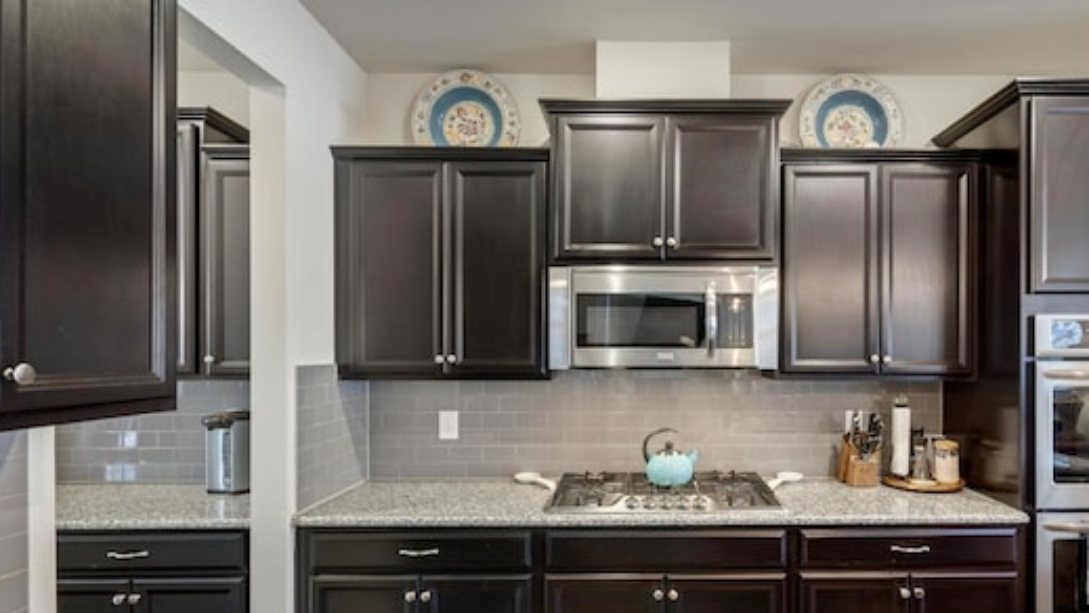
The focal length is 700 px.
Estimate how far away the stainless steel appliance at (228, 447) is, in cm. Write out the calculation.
Opposite edges: (226, 410), (226, 494)
Real size ≈ 34.5 cm
Size in pixels = 494 - 410 = 84 px
Distance = focal length × real size / size in pixels = 700 × 34.5 / 84 = 287.5 cm
